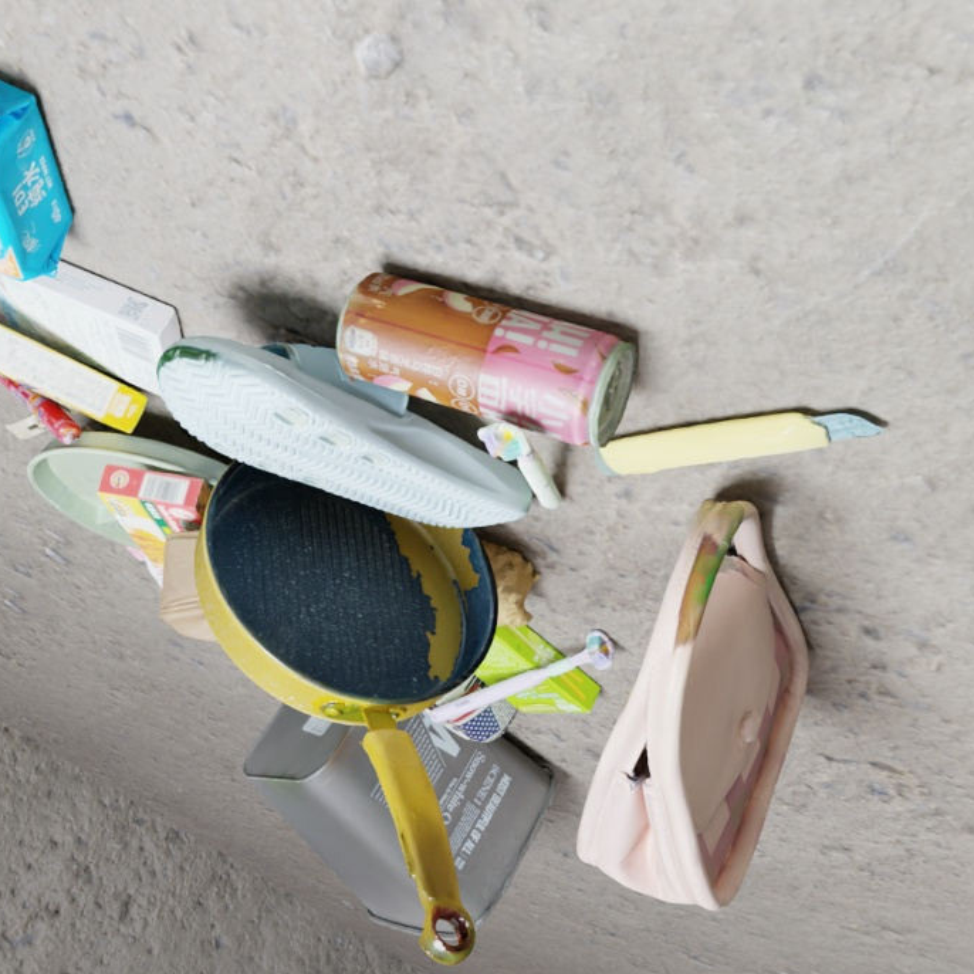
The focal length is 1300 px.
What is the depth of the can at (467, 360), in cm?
66.8
